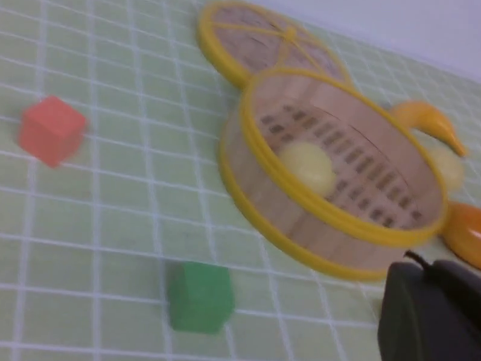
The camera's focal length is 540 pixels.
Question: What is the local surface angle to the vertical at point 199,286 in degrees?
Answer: 86

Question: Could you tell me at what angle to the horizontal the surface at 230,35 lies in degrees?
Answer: 16

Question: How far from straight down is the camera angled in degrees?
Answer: 52

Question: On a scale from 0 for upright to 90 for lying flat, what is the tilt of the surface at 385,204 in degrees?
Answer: 88

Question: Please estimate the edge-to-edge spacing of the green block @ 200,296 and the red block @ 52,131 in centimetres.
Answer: 12.7

